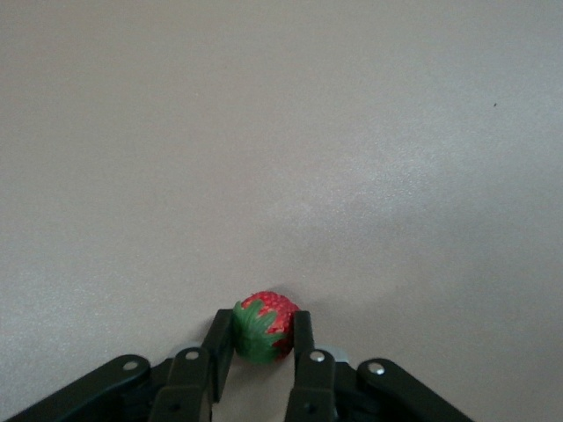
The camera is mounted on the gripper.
estimated depth of the strawberry at [261, 327]:
14.4 cm
grip width for the strawberry at [261, 327]:
2.7 cm
